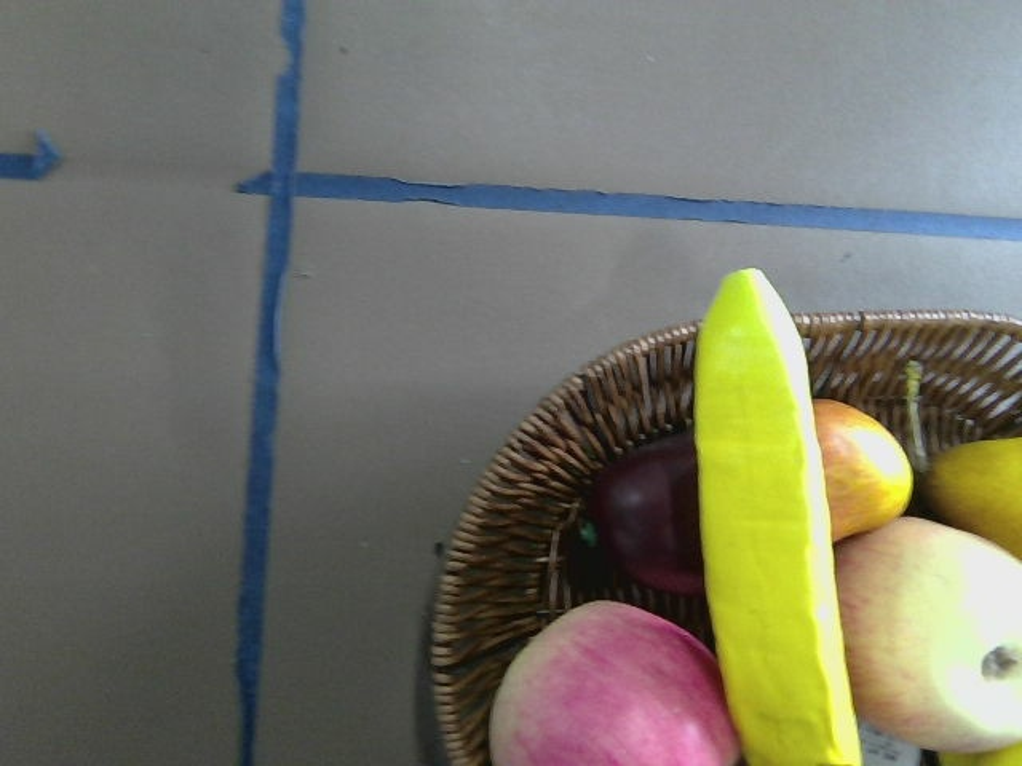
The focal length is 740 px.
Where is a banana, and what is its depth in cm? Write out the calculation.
Pixel: (764, 517)
Edges: (702, 530), (827, 514)
Apparent size = sqrt((827 - 702)^2 + (530 - 514)^2) = 126 px
Physical size ≈ 3.6 cm
Distance from the camera = focal length * physical size / apparent size = 740 * 3.6 / 126 = 21.1 cm
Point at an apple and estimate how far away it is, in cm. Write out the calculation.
Pixel: (612, 685)
Edges: (500, 683), (720, 683)
Apparent size = 720 - 500 = 220 px
Physical size ≈ 6.9 cm
Distance from the camera = focal length * physical size / apparent size = 740 * 6.9 / 220 = 23.2 cm
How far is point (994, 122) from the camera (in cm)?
33.8
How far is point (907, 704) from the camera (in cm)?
24.1
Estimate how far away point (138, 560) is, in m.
0.28
